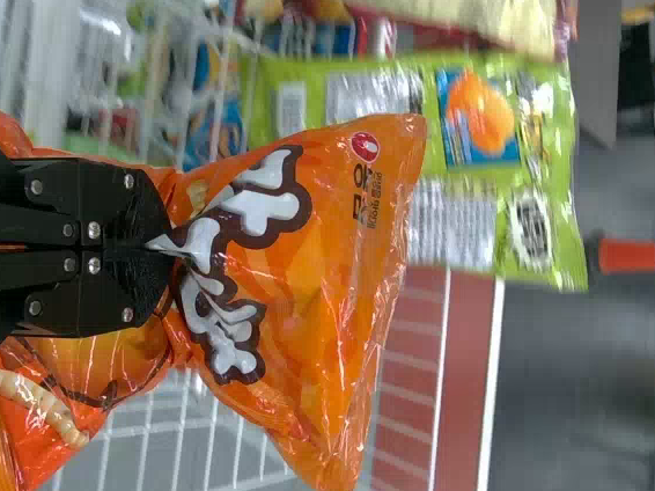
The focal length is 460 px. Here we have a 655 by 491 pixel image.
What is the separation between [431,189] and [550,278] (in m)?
0.095

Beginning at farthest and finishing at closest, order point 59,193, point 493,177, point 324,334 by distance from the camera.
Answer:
point 493,177 → point 324,334 → point 59,193

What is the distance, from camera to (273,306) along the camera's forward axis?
0.149 metres

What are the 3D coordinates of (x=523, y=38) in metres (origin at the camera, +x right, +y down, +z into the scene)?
(0.136, -0.143, 0.313)

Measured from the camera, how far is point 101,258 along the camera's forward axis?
0.439 feet

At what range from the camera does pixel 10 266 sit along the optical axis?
0.106 metres

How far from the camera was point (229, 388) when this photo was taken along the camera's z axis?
0.517ft

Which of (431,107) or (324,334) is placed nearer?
(324,334)

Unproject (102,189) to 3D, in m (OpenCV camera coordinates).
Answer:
(-0.066, -0.017, 0.133)

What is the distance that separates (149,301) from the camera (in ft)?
0.493

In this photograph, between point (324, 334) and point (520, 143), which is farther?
point (520, 143)

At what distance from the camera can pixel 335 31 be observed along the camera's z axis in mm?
319

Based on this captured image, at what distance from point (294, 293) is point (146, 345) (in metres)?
0.060

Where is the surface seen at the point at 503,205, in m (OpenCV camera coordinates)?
(0.112, -0.025, 0.290)

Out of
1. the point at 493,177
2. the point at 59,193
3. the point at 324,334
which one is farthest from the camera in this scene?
the point at 493,177

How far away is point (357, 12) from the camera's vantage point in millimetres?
311

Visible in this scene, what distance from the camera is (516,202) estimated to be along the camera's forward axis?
290mm

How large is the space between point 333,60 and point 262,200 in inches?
8.07

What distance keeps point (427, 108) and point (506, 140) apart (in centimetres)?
5.6

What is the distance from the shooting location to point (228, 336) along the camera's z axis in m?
0.155

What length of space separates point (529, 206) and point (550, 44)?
0.122m

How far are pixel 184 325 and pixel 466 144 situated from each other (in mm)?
217

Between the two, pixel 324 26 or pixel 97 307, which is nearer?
pixel 97 307
